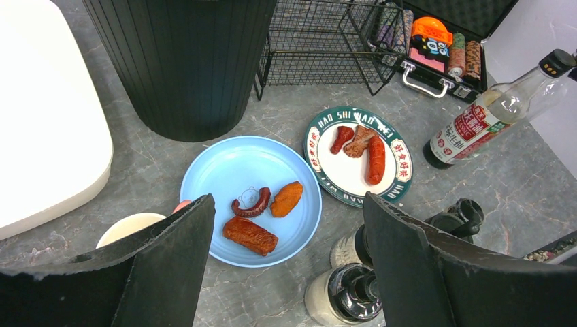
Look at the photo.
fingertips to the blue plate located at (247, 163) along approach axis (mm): 214
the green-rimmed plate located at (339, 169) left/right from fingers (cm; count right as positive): +8.1
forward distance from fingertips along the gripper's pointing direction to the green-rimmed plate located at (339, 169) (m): 0.229
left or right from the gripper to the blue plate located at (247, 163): left
